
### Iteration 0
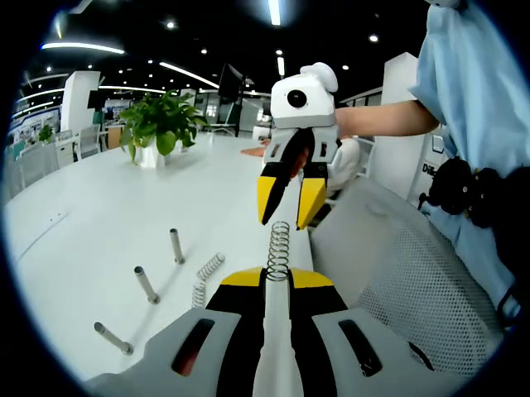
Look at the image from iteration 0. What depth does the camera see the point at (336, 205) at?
Maybe 12.8 in.
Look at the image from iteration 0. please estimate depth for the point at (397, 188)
The depth is 65.4 in.

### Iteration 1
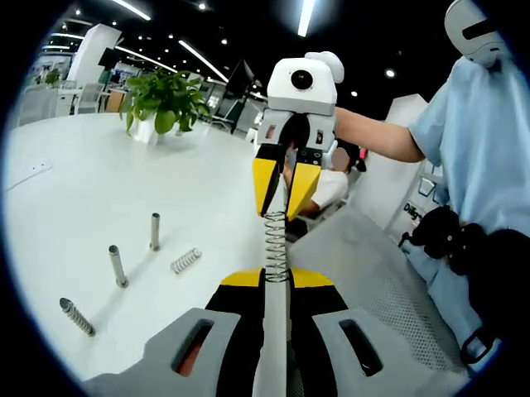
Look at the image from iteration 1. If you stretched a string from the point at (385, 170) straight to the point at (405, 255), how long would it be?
My estimate is 86.9 in.
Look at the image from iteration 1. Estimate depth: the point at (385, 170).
About 76.0 in from the camera.

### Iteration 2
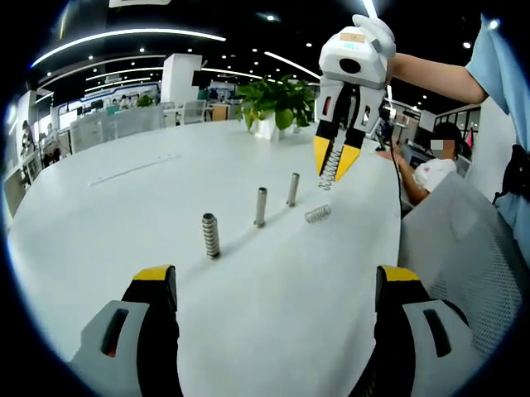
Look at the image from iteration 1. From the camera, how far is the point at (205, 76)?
That's 193.3 in.
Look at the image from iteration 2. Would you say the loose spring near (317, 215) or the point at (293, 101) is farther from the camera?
The point at (293, 101), it's more distant.
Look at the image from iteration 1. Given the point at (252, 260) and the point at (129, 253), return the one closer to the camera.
The point at (129, 253) is in front.
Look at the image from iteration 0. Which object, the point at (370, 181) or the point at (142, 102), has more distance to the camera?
The point at (142, 102).
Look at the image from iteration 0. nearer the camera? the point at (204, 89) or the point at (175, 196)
Going with the point at (175, 196).
